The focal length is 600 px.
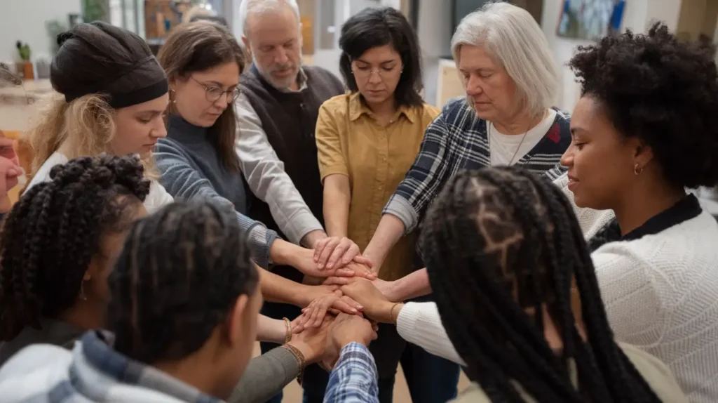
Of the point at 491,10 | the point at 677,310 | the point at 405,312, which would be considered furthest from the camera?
the point at 491,10

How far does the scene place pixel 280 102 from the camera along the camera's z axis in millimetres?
2064

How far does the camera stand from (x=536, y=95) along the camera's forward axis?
172 centimetres

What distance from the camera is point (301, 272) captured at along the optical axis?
1920 millimetres

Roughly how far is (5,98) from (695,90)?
1.63 meters

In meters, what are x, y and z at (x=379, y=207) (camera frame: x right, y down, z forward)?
(0.07, 0.02, 2.01)

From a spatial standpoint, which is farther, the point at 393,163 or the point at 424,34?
the point at 424,34

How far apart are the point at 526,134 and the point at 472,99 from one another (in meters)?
0.19

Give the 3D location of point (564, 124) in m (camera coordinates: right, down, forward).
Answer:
(0.60, -0.22, 1.76)

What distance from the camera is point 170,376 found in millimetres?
806

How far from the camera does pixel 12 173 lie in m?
1.47

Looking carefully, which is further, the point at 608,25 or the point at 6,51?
the point at 6,51

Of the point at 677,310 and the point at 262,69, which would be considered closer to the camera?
the point at 677,310

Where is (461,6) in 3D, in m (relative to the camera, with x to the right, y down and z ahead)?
(0.70, -1.34, 4.18)

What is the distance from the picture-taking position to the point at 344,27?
1956mm

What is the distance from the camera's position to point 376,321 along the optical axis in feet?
5.55

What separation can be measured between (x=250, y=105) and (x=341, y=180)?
393mm

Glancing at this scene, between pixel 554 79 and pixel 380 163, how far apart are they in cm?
59

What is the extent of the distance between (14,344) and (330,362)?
2.58ft

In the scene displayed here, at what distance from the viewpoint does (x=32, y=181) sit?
135 cm

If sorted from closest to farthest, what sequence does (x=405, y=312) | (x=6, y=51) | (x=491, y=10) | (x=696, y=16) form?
(x=405, y=312), (x=491, y=10), (x=696, y=16), (x=6, y=51)

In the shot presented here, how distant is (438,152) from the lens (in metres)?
1.87

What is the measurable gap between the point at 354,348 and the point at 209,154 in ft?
2.60
